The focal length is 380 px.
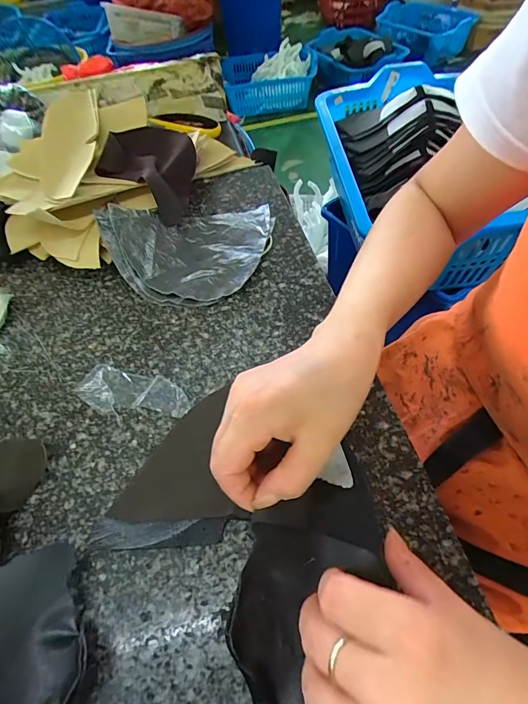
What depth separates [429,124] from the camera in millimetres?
720

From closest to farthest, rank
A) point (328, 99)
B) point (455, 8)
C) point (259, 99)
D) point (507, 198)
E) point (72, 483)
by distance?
point (72, 483)
point (507, 198)
point (328, 99)
point (259, 99)
point (455, 8)

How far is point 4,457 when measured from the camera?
0.272 metres

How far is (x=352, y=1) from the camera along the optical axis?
176.7 centimetres

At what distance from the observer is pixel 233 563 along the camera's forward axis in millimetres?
247

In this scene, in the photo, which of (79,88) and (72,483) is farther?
(79,88)

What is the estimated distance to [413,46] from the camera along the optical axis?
1781 mm

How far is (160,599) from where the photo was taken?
239 mm

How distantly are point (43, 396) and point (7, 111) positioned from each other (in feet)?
1.190

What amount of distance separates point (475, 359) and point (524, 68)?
200 mm

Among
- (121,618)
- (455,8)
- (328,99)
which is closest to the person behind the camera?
(121,618)

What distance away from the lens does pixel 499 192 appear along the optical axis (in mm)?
320

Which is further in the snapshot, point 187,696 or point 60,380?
point 60,380

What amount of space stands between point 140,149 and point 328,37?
1.776 m

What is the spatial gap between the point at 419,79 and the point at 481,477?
2.739ft

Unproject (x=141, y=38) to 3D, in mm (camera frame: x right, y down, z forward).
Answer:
(-499, -1273, 1558)

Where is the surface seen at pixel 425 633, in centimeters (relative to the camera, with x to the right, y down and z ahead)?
(6.4, 11.3, 15.3)

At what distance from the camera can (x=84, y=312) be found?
1.224ft

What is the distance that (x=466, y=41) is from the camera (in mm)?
1755

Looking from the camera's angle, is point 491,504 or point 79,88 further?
point 79,88

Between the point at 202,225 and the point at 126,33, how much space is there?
1669 millimetres

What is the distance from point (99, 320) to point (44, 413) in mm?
99

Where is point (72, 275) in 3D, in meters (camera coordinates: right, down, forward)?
(-0.201, -0.081, 0.401)
